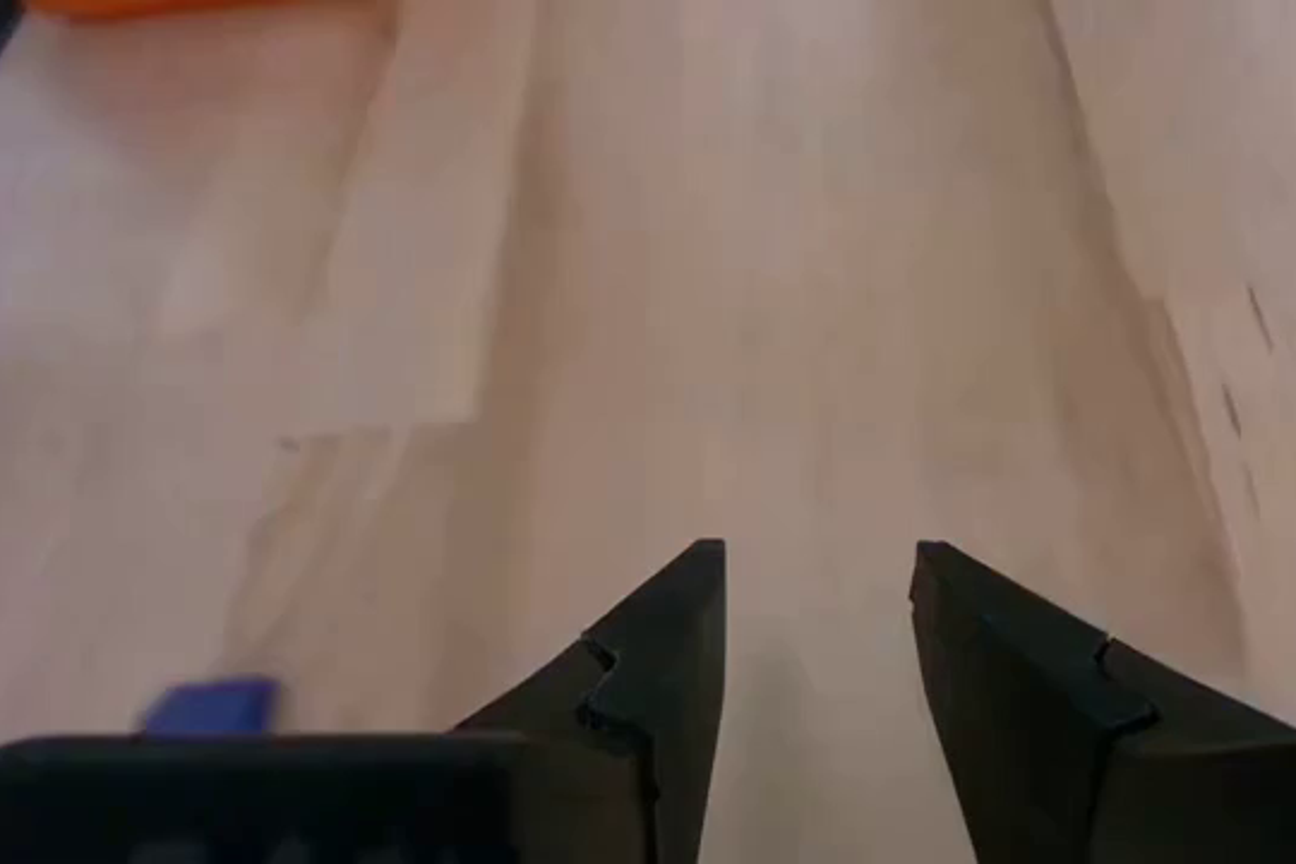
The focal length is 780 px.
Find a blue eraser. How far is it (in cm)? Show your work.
Location: (224, 706)
Edge pixels: (146, 710), (273, 704)
Size in pixels = √((273 - 146)² + (710 - 704)²) = 127 px
Actual size ≈ 2.4 cm
Distance from the camera = focal length × actual size / size in pixels = 780 × 2.4 / 127 = 14.7 cm
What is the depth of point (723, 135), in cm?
19.3
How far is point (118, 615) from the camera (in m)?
0.159
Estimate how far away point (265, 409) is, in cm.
17.7
